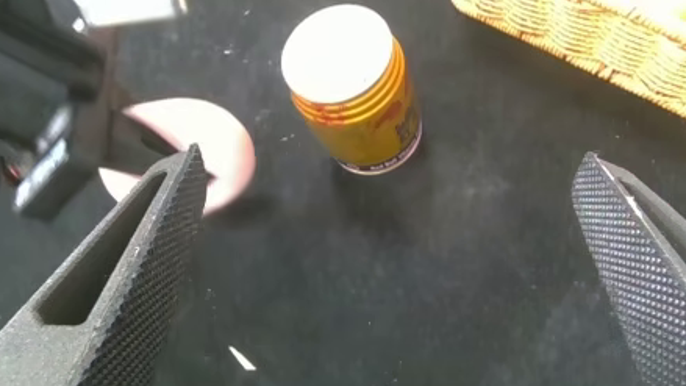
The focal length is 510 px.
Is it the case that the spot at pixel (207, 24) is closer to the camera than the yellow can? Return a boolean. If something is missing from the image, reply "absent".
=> False
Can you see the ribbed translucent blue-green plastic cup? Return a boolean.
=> False
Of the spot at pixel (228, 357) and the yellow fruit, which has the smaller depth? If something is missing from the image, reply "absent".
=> absent
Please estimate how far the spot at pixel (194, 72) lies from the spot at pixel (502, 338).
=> 11.9 inches
